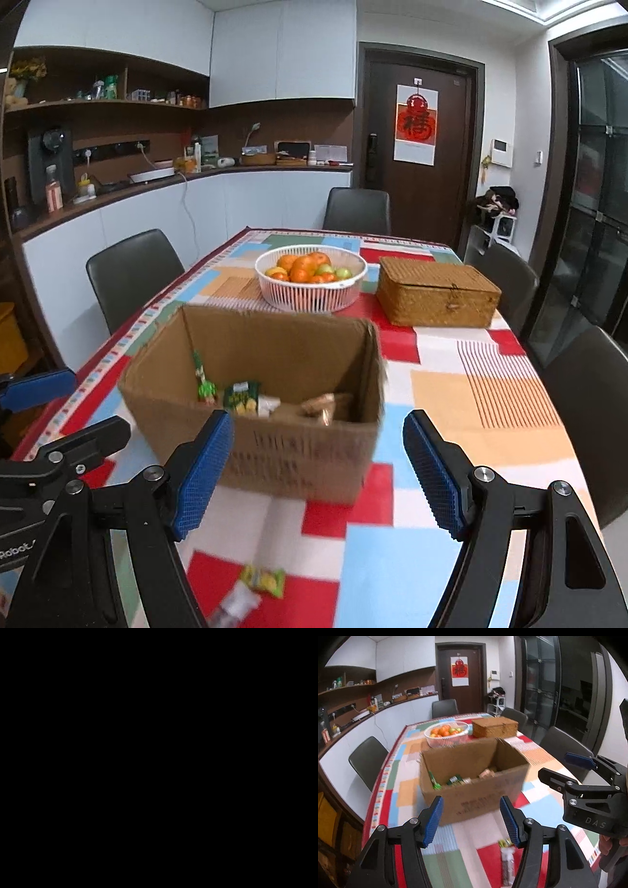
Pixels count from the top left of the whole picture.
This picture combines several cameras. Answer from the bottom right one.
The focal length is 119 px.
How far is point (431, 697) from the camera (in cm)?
159.6
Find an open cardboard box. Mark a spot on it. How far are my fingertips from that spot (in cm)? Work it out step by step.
Where the fingertips would meet: pixel (471, 799), depth ≈ 13.1 cm
Open cardboard box: pixel (473, 791), depth ≈ 22.4 cm
Forward = object depth - fingertip depth = 22.4 - 13.1 = 9.3 cm
Right of the fingertips ≈ 0.3 cm
Down from the fingertips ≈ 1.0 cm
Straight-line distance = √(forward² + right² + down²) = √(9.3² + 0.3² + 1.0²) = 9.4 cm
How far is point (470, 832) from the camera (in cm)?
27.5
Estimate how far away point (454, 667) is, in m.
1.706
